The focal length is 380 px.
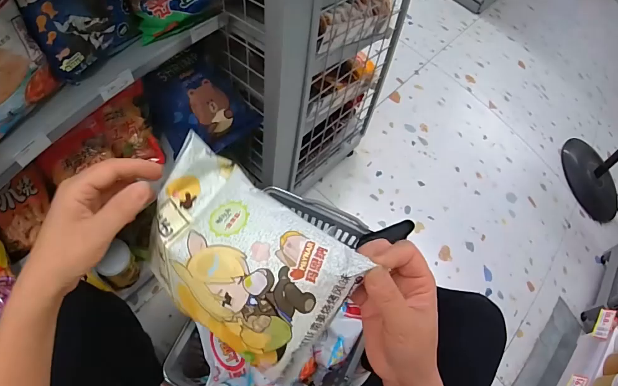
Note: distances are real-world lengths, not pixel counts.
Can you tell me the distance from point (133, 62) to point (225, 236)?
0.34m

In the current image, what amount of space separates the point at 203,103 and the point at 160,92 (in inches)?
3.05

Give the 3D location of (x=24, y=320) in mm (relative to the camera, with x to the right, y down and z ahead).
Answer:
(-209, 93, 216)

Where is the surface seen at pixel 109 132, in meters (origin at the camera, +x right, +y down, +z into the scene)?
(-0.337, -0.113, 0.594)

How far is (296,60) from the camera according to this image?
0.55m

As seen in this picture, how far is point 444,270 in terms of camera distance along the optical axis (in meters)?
1.08

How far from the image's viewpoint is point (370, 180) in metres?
1.17

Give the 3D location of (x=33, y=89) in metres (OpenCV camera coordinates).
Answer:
(-0.344, -0.150, 0.392)

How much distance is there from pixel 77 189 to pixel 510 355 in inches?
48.52

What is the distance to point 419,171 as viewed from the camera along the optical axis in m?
1.23

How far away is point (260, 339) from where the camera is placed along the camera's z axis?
1.019 feet

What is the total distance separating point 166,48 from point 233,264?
375 millimetres

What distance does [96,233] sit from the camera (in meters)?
0.26

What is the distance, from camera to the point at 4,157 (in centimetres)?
38.2

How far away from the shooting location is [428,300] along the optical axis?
0.30 m

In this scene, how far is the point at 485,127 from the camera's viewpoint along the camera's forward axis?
4.684ft
